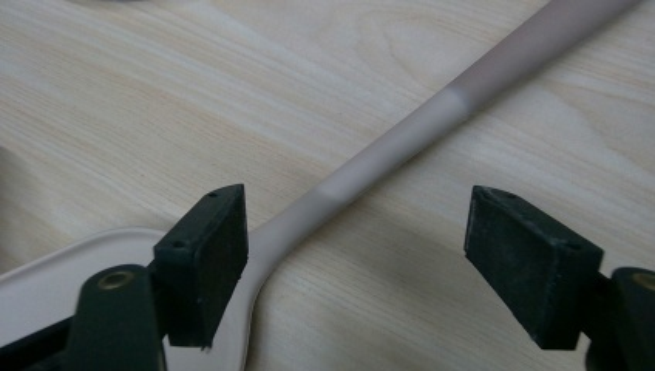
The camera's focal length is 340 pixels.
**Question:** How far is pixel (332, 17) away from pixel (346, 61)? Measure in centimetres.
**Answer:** 2.3 cm

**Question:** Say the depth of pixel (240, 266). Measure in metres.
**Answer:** 0.091 m

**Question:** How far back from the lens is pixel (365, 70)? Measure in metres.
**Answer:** 0.145 m

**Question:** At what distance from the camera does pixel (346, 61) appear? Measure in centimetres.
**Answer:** 14.7 cm

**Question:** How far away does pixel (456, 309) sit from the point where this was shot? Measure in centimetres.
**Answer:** 12.5 cm

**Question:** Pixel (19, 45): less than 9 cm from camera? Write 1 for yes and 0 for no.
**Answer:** 0

